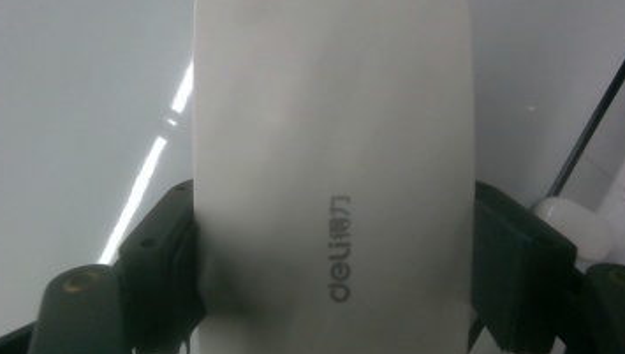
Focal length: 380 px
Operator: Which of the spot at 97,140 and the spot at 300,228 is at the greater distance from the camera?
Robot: The spot at 97,140
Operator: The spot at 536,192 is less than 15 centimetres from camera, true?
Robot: Yes
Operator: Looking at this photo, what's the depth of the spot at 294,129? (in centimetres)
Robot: ~8 centimetres
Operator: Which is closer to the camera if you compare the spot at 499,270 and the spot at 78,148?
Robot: The spot at 499,270
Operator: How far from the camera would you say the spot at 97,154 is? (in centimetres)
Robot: ~16 centimetres
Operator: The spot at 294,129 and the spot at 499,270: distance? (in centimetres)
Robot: ~5 centimetres
